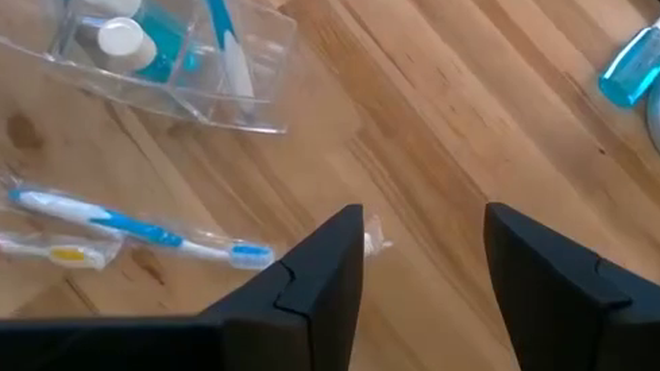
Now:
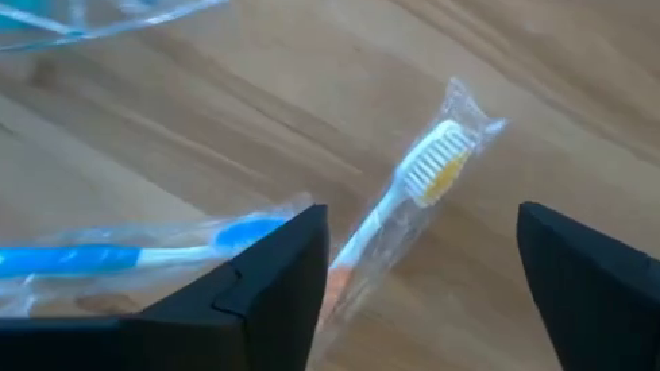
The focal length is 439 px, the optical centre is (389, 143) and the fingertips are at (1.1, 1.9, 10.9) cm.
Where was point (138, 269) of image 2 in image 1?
[177, 248]
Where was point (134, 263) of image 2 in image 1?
[178, 245]
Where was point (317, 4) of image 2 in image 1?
[325, 153]
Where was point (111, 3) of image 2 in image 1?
[228, 114]
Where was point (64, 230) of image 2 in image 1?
[148, 213]
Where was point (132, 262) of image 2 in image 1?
[178, 244]
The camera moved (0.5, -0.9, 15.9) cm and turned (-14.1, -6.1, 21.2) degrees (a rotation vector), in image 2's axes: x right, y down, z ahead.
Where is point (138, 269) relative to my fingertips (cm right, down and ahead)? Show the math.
In image 1: (177, 248)
Lens distortion: small
Corrected for the turn = (177, 248) rotated by (14.1, 6.1, -21.2) degrees = (268, 194)
Parallax in x = 268 - 138 = 130 px
Pixels from centre = 268 - 389 = -121 px
Depth = (focal length × move right - pixels from centre × move ahead) / parallax = (439 × 0.5 - (-121) × 15.9) / 130 = (219.5 - (-1923.9)) / 130 = 2143.4 / 130 = 16.5 cm
Right of the camera ≈ -9.6 cm
Down from the camera ≈ 4.8 cm
Offset = (right, down, depth) - fingertips = (-9.6, 4.8, 16.5) - (1.1, 1.9, 10.9) = (-10.7, 2.9, 5.6) cm
Would the fingertips close on that exact spot? no
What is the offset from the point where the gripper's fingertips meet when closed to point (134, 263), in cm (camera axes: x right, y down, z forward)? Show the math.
In image 1: (178, 245)
Lens distortion: small
Corrected for the turn = (178, 245) rotated by (14.1, 6.1, -21.2) degrees = (267, 191)
Parallax in x = 267 - 134 = 133 px
Pixels from centre = 267 - 389 = -122 px
Depth = (focal length × move right - pixels from centre × move ahead) / parallax = (439 × 0.5 - (-122) × 15.9) / 133 = (219.5 - (-1939.8)) / 133 = 2159.3 / 133 = 16.2 cm
Right of the camera ≈ -9.6 cm
Down from the camera ≈ 4.5 cm
Offset = (right, down, depth) - fingertips = (-9.6, 4.5, 16.2) - (1.1, 1.9, 10.9) = (-10.7, 2.6, 5.3) cm
Would the fingertips close on that exact spot? no
